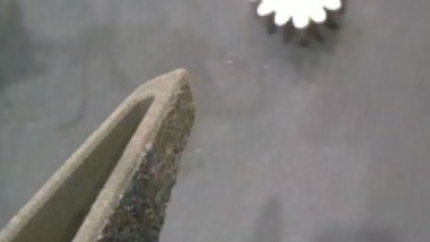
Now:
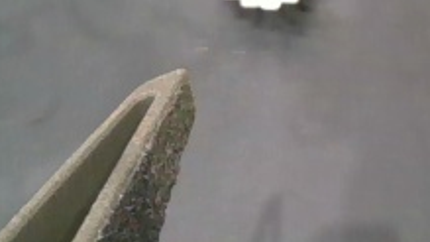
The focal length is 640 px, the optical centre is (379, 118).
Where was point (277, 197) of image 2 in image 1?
[300, 212]
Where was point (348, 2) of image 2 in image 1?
[376, 22]
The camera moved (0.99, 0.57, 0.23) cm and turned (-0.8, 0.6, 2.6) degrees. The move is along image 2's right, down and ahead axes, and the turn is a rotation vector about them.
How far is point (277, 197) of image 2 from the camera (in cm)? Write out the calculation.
Same point in image 1: (300, 212)
Lens distortion: small
Without the rotation = (300, 212) rotated by (0.8, -0.6, -2.6) degrees = (297, 207)
Shift in x = 297 - 277 = 20 px
Pixels from centre = 297 - 379 = -82 px
Depth = (focal length * move right - pixels from centre * move ahead) / shift = (640 * 0.99 - (-82) * 0.23) / 20 = (633.6 - (-18.86)) / 20 = 652.46 / 20 = 32.6 cm
